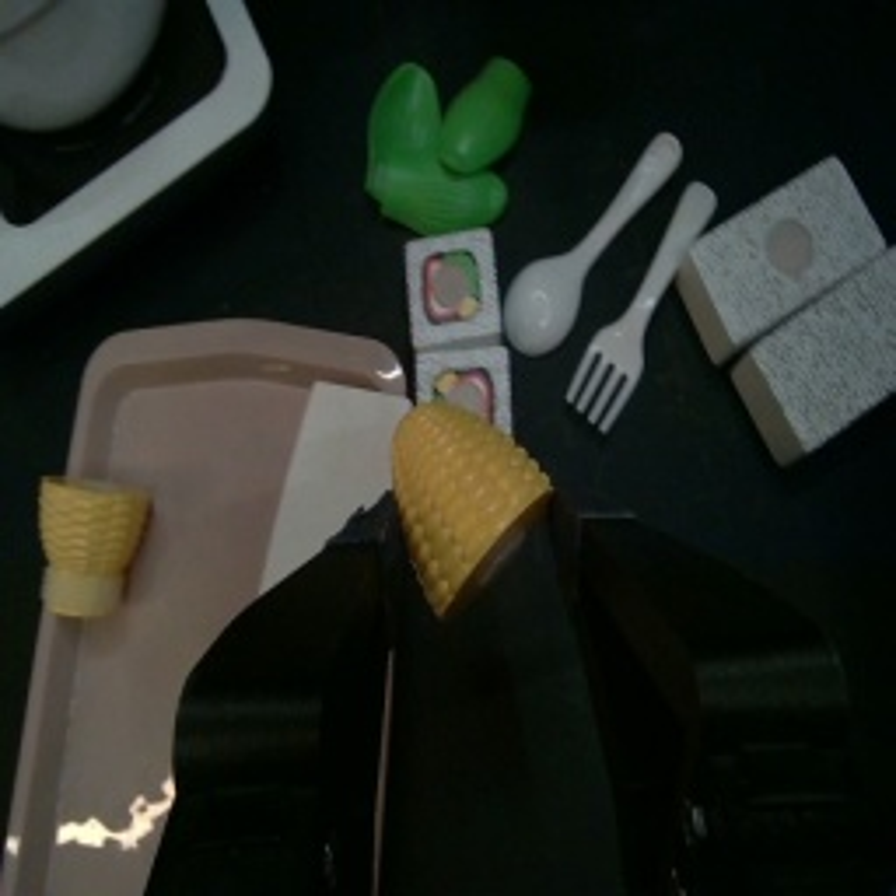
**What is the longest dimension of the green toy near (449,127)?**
roughly 5.3 cm

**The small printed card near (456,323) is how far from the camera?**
roughly 21.8 cm

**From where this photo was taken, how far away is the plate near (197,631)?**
roughly 22.5 cm

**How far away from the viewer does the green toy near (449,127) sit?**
roughly 24.0 cm

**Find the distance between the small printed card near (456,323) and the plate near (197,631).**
roughly 14.2 cm

